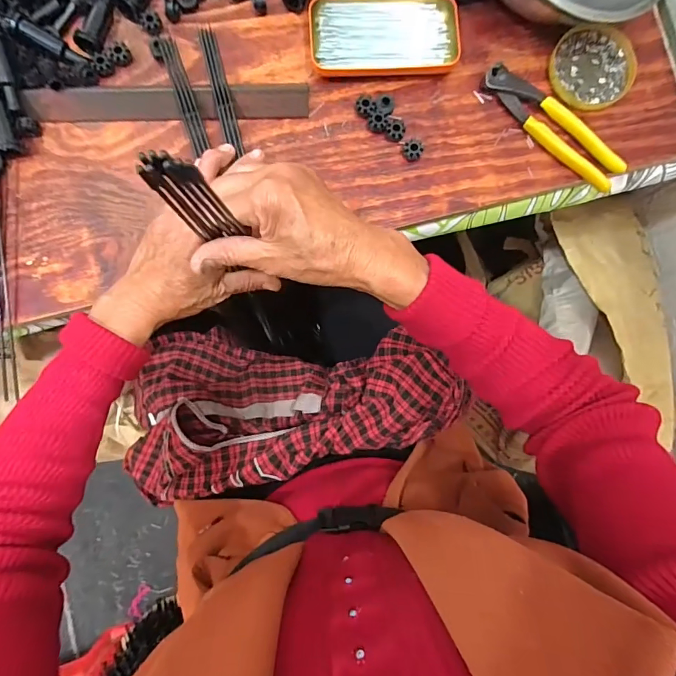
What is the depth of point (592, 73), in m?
0.43
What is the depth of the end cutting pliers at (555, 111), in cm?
42.5
